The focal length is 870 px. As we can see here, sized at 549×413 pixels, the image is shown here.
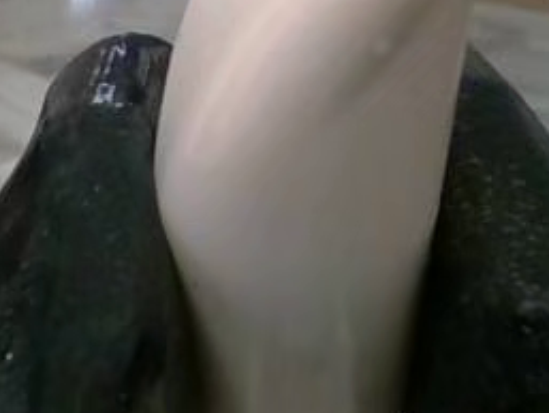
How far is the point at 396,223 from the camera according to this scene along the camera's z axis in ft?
0.201

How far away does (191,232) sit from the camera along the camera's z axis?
6.1cm

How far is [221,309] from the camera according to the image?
6.4 cm

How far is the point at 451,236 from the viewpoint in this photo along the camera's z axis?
0.221 ft

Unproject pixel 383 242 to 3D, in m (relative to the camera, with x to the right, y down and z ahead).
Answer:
(0.007, 0.002, 0.062)

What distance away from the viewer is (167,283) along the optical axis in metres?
0.063

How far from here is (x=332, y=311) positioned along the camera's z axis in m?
0.064

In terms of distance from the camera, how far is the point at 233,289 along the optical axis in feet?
0.206

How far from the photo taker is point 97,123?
6.9 cm

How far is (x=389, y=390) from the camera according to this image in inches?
2.92
